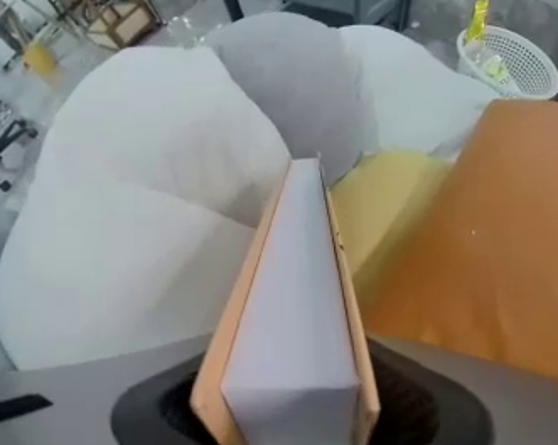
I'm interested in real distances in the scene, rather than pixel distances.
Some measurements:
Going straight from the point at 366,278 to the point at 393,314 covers 0.123 m.
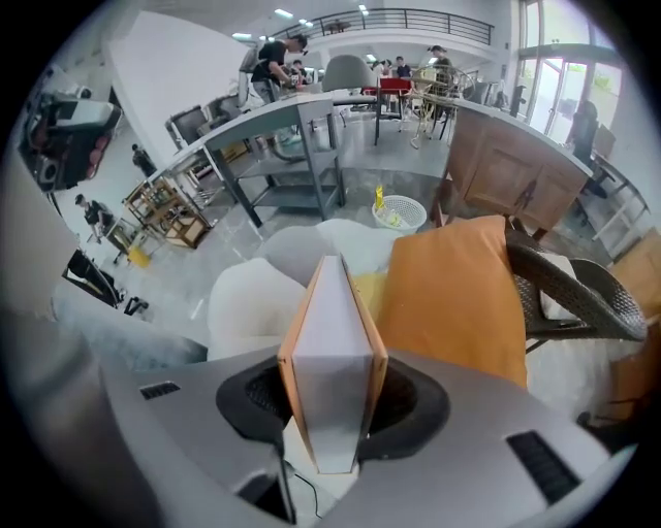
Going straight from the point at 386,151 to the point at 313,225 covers 0.930 m.
